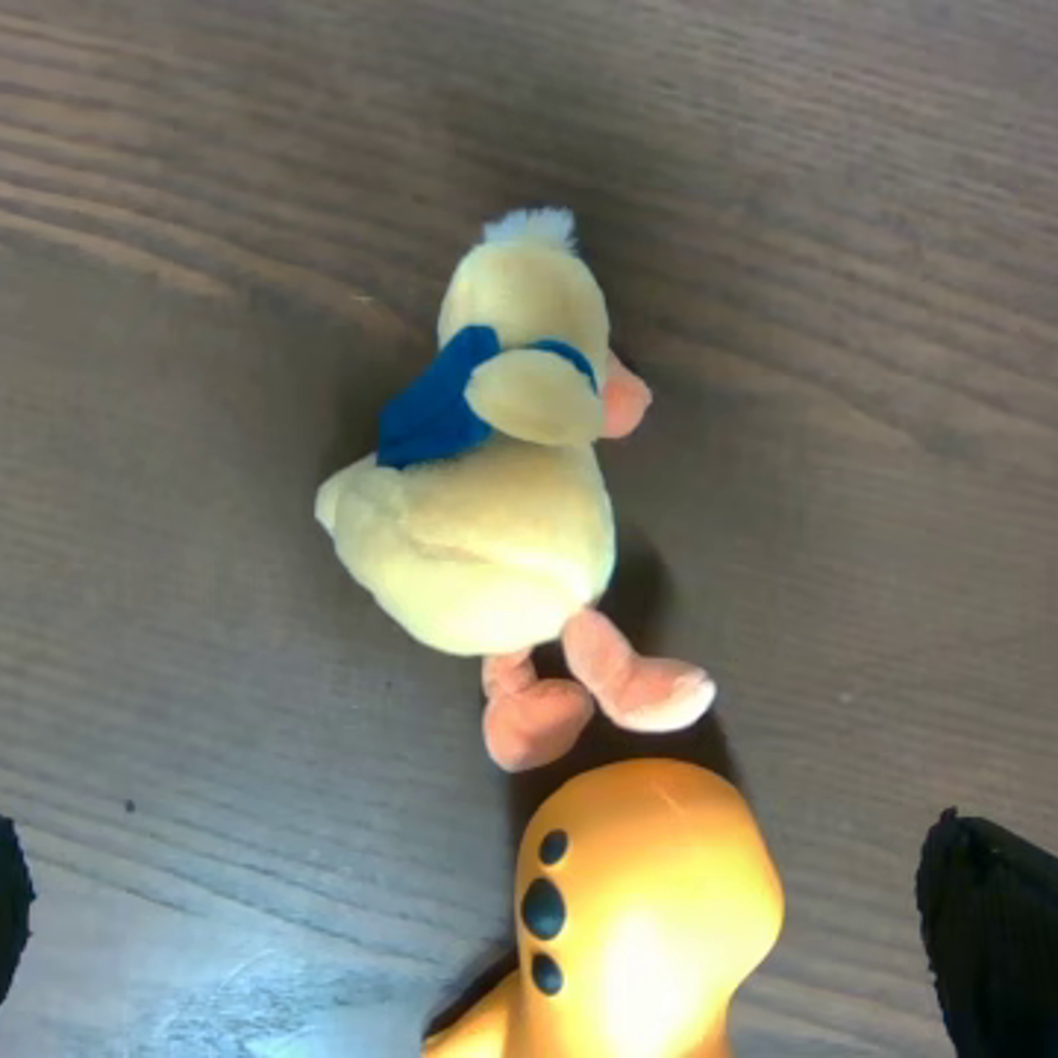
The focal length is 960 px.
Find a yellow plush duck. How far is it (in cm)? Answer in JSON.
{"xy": [465, 515], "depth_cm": 22.8}
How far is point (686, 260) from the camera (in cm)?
31.0
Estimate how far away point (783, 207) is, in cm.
31.5
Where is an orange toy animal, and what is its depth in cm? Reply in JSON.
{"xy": [648, 886], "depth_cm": 21.9}
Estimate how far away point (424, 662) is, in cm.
28.4
